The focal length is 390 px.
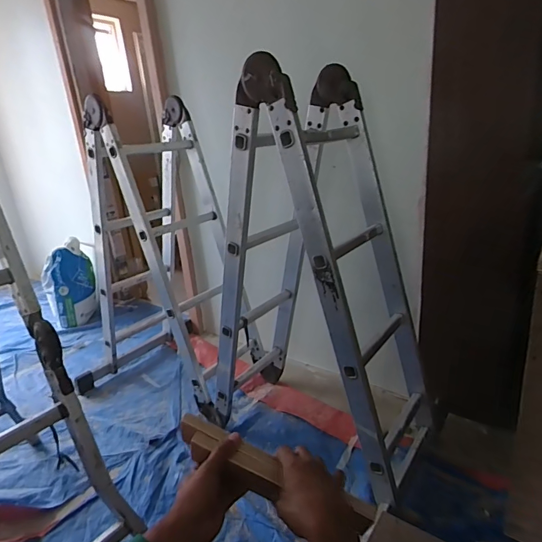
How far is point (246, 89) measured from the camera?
86.2cm

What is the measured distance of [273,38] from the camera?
1611 millimetres

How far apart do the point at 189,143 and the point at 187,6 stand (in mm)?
697

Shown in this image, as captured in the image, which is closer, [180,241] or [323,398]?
[323,398]

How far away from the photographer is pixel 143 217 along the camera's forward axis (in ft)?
4.164

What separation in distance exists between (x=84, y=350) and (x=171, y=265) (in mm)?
687

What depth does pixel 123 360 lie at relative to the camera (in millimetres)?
1859

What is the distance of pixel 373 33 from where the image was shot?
1.357m

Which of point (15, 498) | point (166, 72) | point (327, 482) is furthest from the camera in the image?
point (166, 72)

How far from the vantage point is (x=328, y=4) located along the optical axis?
1.456m

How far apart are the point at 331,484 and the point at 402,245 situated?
0.864 m

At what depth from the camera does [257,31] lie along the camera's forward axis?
162.5 centimetres

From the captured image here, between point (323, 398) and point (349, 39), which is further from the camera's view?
point (323, 398)

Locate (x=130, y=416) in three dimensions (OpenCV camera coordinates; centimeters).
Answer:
(-54.1, 56.1, 149.5)

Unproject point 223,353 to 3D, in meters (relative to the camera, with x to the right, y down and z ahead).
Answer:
(-0.147, 0.255, 1.201)

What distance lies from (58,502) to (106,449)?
20.1cm

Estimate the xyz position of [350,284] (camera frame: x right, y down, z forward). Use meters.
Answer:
(0.238, 0.042, 1.168)

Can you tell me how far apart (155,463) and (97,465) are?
0.527 metres

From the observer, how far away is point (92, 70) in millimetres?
2211

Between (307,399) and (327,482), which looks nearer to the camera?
(327,482)

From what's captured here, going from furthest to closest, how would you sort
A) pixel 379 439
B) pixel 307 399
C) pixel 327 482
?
pixel 307 399 > pixel 379 439 > pixel 327 482

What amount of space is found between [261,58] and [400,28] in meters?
0.718

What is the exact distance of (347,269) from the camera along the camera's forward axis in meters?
1.177
